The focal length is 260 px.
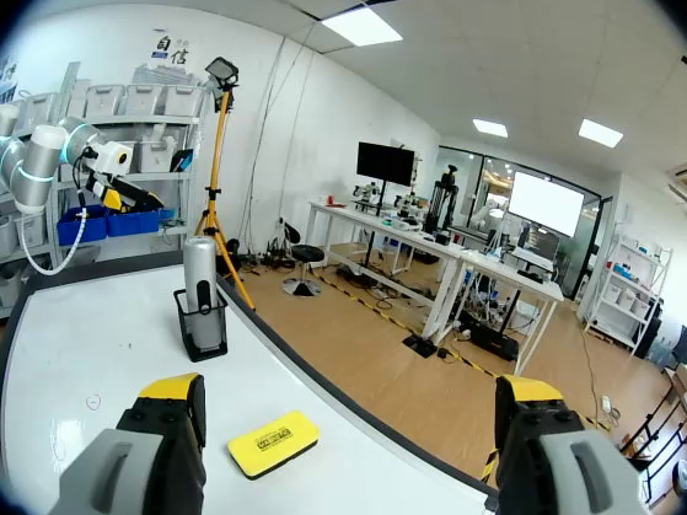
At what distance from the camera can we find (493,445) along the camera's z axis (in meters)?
0.942

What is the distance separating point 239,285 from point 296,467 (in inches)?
68.24

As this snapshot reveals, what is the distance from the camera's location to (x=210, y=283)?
33.5cm

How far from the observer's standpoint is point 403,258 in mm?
3698

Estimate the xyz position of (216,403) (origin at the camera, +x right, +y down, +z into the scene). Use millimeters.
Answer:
(-179, 201, 288)

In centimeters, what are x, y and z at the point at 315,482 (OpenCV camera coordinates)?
(-3.5, 25.4, 21.0)

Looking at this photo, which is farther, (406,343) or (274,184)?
(274,184)

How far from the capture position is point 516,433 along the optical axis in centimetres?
5.6

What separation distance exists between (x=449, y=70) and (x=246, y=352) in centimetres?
335.6

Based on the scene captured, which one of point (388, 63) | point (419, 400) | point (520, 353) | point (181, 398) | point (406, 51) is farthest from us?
point (388, 63)

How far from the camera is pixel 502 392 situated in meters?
0.089

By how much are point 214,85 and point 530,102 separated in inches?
134.94

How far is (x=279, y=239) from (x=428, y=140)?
3993 millimetres

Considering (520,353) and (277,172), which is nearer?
(520,353)

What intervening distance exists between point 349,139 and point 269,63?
1.597 meters

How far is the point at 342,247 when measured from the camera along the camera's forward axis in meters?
3.894

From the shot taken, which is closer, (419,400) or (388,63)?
(419,400)

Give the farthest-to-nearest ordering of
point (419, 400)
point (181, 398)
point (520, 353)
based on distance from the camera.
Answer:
1. point (520, 353)
2. point (419, 400)
3. point (181, 398)

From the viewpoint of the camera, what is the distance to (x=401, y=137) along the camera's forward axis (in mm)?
4272

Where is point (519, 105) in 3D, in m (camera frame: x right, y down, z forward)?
(2.290, -2.052, 2.386)

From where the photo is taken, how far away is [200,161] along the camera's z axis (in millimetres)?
2083

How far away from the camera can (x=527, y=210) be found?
1.621 metres

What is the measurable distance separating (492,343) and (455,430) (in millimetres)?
1052
